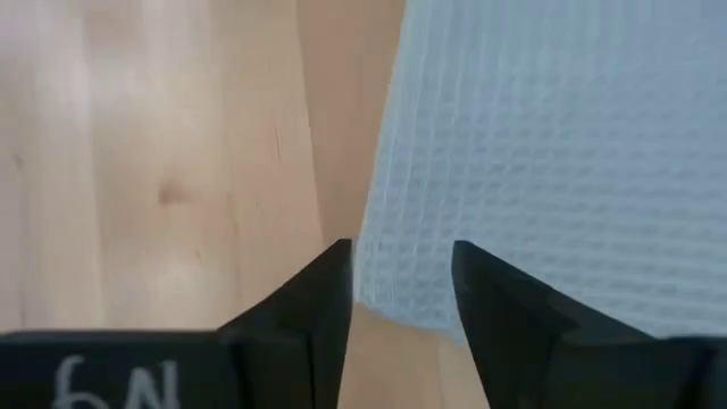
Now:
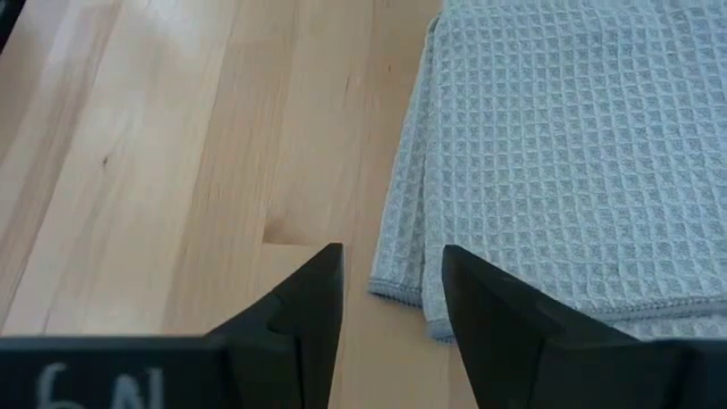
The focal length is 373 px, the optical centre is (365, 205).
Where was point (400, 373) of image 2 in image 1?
hidden
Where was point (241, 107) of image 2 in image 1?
[107, 82]
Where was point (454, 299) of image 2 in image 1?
on the gripper
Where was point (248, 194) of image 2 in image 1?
[133, 168]
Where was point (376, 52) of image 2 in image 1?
out of view
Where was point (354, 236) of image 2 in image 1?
[227, 187]
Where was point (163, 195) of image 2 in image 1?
[66, 186]
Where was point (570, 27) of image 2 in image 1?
out of view
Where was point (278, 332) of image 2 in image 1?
on the gripper
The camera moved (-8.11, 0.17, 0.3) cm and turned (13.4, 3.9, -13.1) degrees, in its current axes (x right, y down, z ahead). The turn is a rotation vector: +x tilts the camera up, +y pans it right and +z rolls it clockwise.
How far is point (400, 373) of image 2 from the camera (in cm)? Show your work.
In image 1: hidden, so can't triangulate
Depth ≈ 16.2 cm
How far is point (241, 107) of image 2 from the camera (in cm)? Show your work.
In image 1: (107, 82)
Lens distortion: small
Without the rotation = (107, 82) rotated by (-13.4, -3.9, 13.1) degrees = (111, 113)
Parallax in x = 111 − 241 = -130 px
Pixels from centre = 111 − 365 = -254 px
Depth = (focal length × move right − pixels from centre × move ahead) ÷ parallax = (373 × (-8.11) − (-254) × 0.3) ÷ (-130) = (-3025.03 − (-76.2)) ÷ (-130) = -2948.83 ÷ (-130) = 22.7 cm
